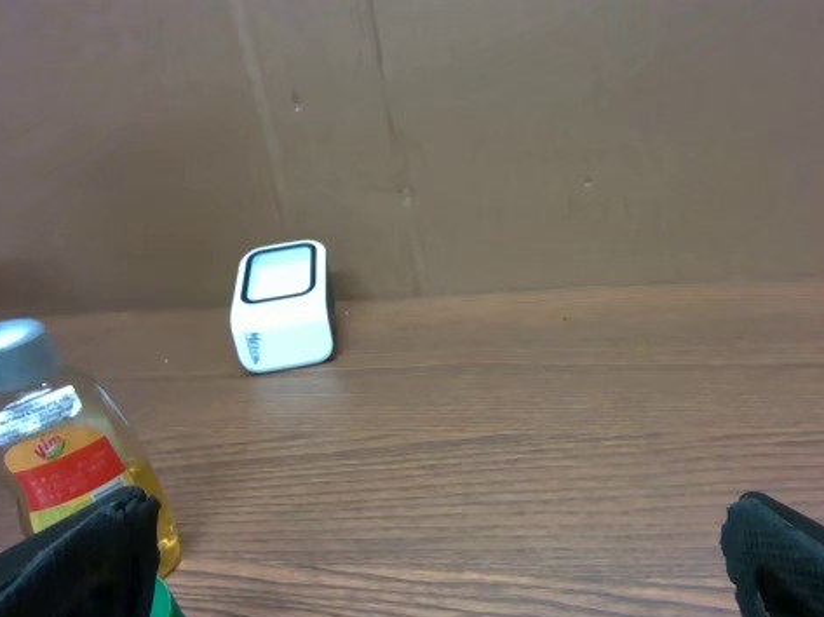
- gap fingertips the bottle: 10.6 inches.
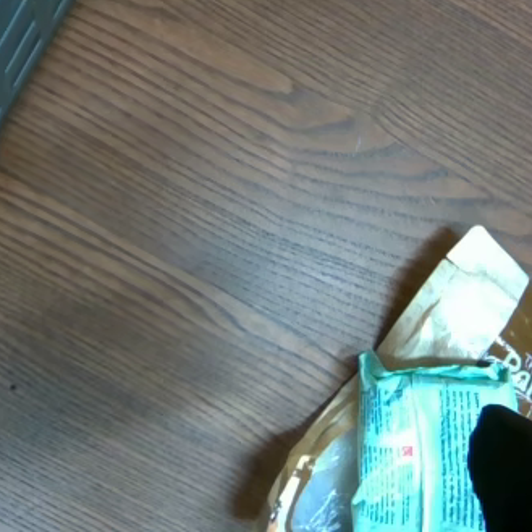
- gap fingertips the teal packet: 7.4 inches.
